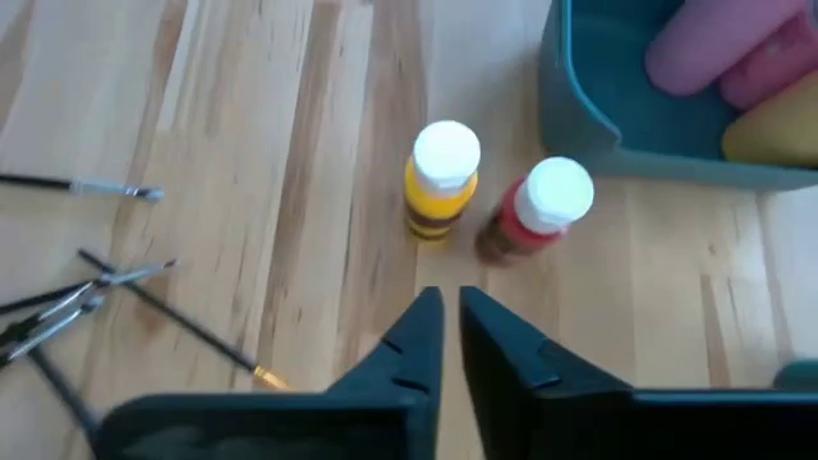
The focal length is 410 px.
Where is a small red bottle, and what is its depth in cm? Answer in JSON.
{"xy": [546, 202], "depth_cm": 16.2}
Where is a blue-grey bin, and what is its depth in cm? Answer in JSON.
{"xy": [634, 132], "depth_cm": 28.0}
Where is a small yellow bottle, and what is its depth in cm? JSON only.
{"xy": [441, 165], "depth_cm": 16.3}
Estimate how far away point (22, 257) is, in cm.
24.4
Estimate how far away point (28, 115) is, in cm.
26.7
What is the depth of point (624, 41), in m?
0.297
